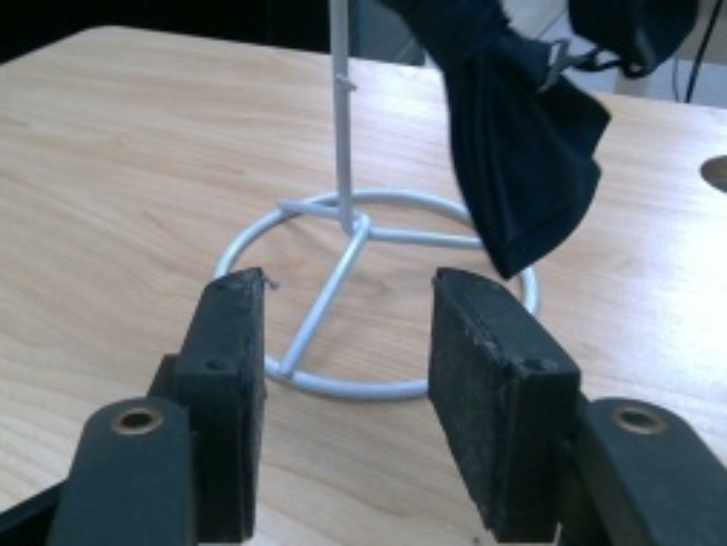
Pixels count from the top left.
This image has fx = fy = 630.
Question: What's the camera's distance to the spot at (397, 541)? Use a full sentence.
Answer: Relative to the camera, the spot at (397, 541) sits at a depth of 0.179 m.

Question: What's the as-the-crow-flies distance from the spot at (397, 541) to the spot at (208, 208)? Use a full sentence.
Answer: The vector from the spot at (397, 541) to the spot at (208, 208) has a length of 0.203 m.

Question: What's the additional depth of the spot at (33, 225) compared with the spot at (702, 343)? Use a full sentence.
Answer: Relative to the camera, the spot at (33, 225) is deeper than the spot at (702, 343) by 0.068 m.

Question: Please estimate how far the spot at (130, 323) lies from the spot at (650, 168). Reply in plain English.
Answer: Straight-line distance, the spot at (130, 323) to the spot at (650, 168): 0.275 m.

